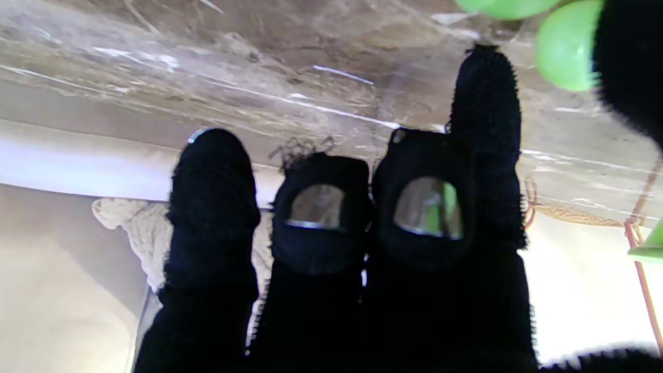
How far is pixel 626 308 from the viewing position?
486 mm

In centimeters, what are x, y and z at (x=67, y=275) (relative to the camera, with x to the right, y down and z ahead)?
(-20.7, 6.9, 32.5)

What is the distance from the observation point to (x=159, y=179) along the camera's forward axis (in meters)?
0.345

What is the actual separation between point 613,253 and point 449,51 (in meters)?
0.525

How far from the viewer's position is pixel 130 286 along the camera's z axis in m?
0.334

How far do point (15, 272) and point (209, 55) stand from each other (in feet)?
0.860

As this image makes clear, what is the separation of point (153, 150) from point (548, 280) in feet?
1.525

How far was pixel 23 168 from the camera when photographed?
1.074ft

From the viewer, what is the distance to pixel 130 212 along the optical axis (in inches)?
13.91

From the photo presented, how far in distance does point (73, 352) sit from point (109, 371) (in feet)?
0.098

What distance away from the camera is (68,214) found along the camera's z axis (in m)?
0.342

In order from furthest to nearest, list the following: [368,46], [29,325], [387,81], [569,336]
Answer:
1. [569,336]
2. [29,325]
3. [387,81]
4. [368,46]

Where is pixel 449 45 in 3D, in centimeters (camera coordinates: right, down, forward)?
(3.9, -4.6, 12.0)

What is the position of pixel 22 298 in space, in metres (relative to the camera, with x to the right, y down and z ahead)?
(-0.230, 0.083, 0.312)

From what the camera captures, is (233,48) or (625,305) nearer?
(233,48)

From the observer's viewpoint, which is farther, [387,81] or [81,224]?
[81,224]

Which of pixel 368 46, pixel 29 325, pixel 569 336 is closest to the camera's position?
pixel 368 46

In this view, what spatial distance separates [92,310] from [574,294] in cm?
51.7

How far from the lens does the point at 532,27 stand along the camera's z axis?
10.0cm

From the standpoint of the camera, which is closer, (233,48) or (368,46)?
(368,46)

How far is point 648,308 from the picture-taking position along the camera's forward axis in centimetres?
49.5

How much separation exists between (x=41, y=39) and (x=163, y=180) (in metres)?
0.157

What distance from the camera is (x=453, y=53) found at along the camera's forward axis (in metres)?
0.124
